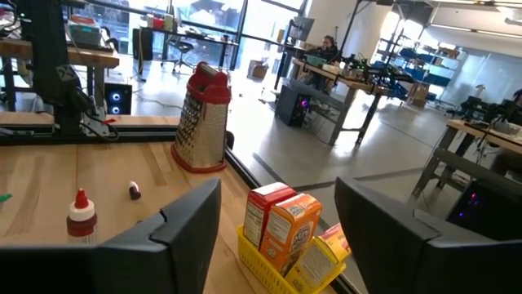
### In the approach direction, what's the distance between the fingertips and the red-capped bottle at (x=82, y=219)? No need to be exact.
roughly 7in

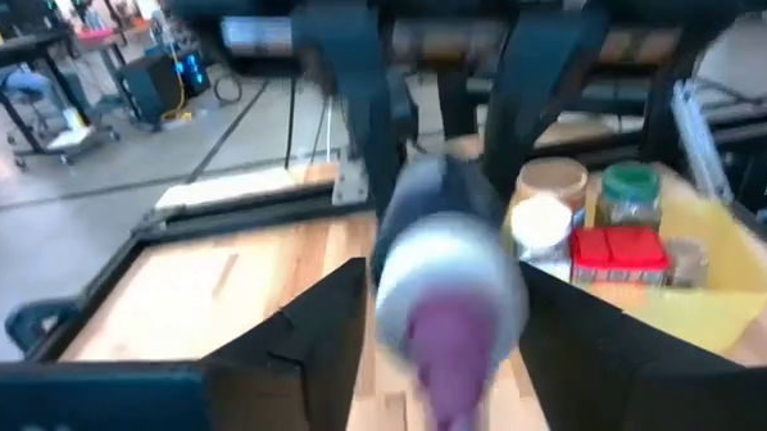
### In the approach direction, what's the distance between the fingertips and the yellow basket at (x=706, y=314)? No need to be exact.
roughly 6in

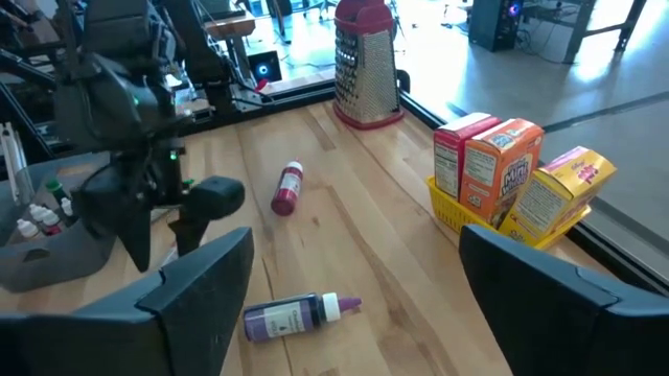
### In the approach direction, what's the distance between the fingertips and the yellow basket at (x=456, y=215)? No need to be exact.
roughly 11in

